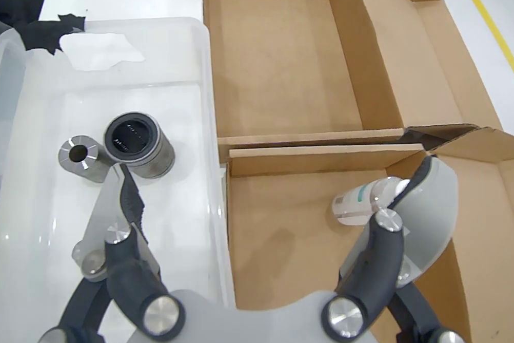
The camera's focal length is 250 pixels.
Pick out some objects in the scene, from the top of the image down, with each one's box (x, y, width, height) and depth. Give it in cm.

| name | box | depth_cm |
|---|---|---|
| metal cylinder | [104, 112, 71, 66] | 26.0 |
| metal cylinder | [58, 135, 56, 48] | 24.3 |
| clear plastic bottle | [332, 177, 77, 49] | 23.6 |

